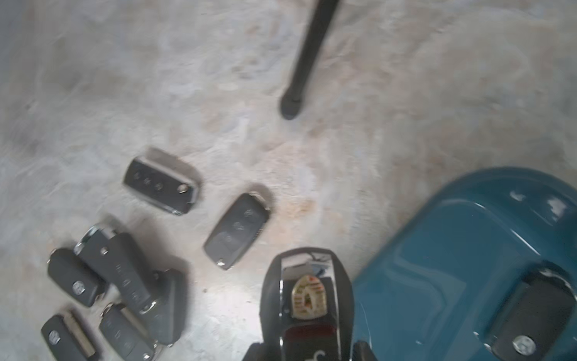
Which is nearer in depth, point (263, 214) or point (137, 143)?
Point (263, 214)
Is point (547, 205) farther from the camera than point (223, 164), or is it the other way around?
Point (223, 164)
What's the camera depth reading for point (306, 180)? Answer in centimeters.
Approximately 23.2 cm
What depth would a depth sensor at the camera report for point (476, 271)? Answer in centimeters.
Approximately 18.5 cm
